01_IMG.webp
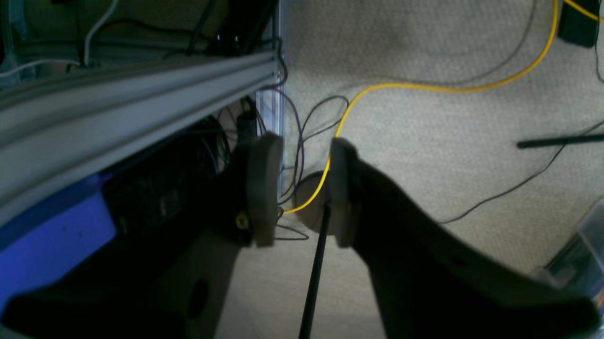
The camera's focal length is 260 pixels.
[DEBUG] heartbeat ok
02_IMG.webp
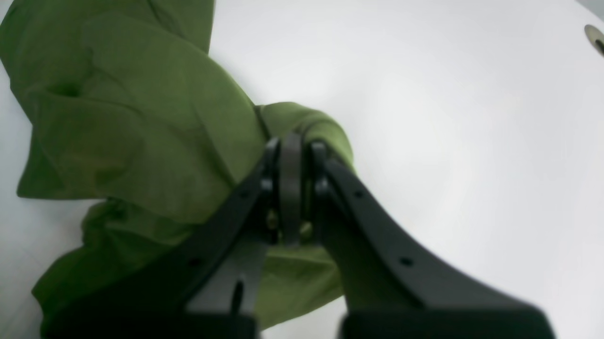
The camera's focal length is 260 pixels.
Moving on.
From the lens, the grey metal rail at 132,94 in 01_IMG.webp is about 18.9 centimeters away.
